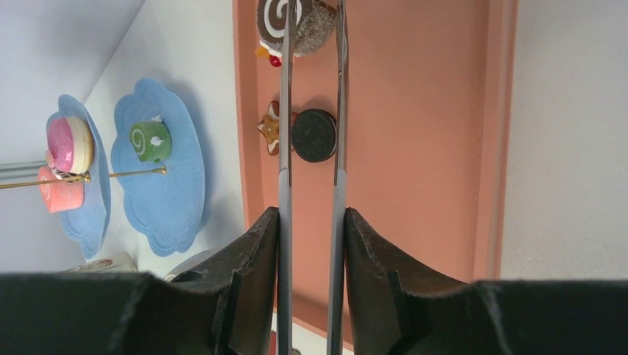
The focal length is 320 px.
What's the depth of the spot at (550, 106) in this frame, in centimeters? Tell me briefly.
The spot at (550, 106) sits 19.6 centimeters from the camera.
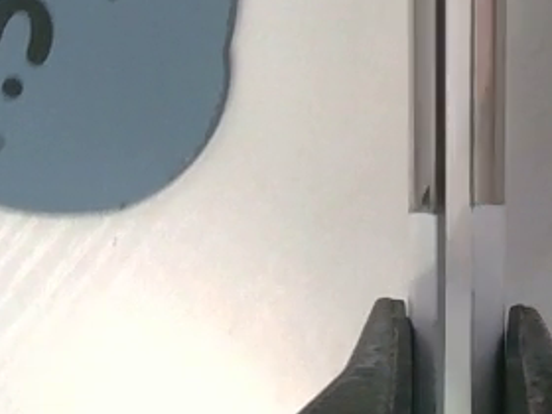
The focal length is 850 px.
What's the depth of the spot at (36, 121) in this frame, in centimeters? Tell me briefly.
The spot at (36, 121) sits 18.1 centimeters from the camera.
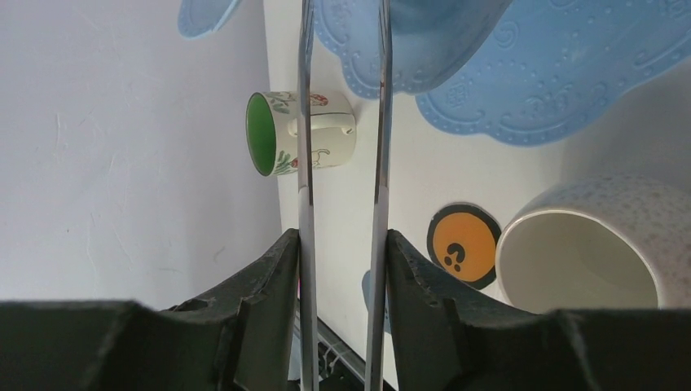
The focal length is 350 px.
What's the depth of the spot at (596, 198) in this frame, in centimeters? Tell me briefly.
The spot at (596, 198) sits 16.6 centimeters from the camera.
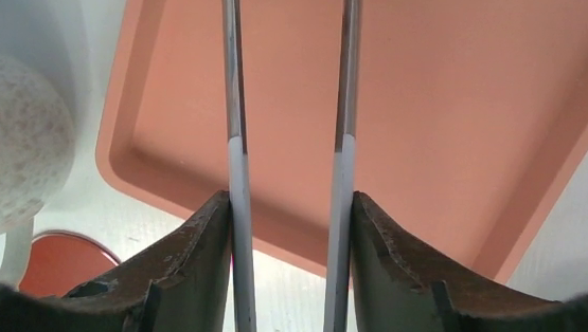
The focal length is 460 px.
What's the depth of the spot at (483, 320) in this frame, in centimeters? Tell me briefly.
The spot at (483, 320) sits 4.6 centimeters from the camera.
